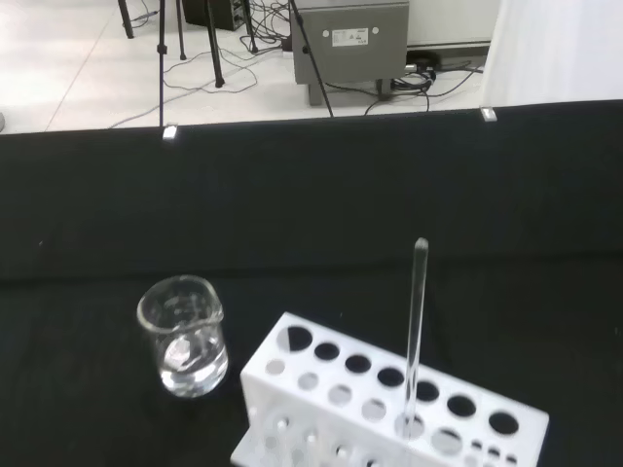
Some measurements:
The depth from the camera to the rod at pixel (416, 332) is 39.0 cm.
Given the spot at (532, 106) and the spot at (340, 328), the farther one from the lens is the spot at (532, 106).
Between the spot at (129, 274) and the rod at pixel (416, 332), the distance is 41.9 cm.
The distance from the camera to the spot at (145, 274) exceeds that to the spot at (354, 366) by 19.8 cm.
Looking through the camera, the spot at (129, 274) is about 69.9 cm away.
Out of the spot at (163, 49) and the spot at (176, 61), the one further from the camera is the spot at (176, 61).
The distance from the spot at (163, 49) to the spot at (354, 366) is 171.9 cm.
